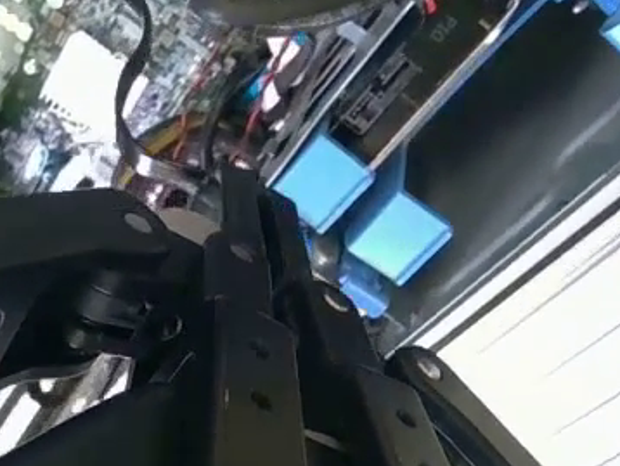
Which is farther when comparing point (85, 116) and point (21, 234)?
point (85, 116)

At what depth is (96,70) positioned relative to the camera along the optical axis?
0.339 metres

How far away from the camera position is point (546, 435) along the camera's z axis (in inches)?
17.77

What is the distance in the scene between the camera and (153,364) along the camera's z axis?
10.9 centimetres

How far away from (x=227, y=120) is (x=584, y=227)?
0.155 metres

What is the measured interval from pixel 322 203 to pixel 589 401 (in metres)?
0.293

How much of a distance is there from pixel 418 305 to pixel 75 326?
151 millimetres

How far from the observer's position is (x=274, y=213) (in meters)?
0.147

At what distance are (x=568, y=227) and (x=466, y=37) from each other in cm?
5.9

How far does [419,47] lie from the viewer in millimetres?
190

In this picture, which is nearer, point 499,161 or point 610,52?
point 610,52

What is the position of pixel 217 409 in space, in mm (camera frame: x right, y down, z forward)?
(-11, 20, 77)

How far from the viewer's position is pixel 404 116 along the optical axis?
0.201 meters

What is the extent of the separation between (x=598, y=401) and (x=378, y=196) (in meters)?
0.280

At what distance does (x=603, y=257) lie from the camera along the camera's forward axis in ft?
1.260

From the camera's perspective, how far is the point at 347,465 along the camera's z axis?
0.091 metres

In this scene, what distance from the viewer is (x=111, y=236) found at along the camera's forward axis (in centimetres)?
10.2

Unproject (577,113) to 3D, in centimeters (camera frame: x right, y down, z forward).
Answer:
(8.5, -3.8, 23.1)

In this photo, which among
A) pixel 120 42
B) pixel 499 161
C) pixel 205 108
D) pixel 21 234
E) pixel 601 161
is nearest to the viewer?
pixel 21 234

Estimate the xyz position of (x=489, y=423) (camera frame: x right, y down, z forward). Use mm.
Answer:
(28, 30, 111)

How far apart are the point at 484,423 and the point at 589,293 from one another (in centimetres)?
31.2

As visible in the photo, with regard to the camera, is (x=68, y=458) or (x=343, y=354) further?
(x=343, y=354)

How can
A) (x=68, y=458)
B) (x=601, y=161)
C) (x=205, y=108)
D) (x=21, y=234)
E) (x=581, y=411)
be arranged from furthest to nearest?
(x=581, y=411)
(x=205, y=108)
(x=601, y=161)
(x=21, y=234)
(x=68, y=458)
